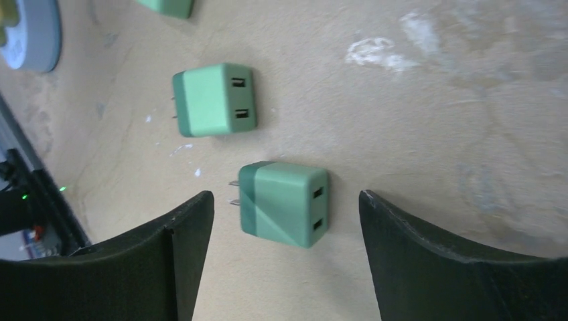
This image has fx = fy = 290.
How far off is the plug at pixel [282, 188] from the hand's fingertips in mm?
roughly 4 mm

